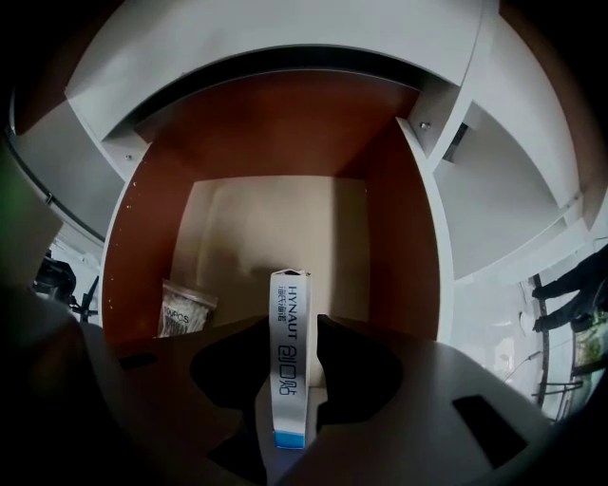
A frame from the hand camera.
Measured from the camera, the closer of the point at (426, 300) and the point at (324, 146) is the point at (426, 300).
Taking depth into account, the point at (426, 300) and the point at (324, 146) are 0.159 m apart.
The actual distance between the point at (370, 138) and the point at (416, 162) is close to 0.064 m.
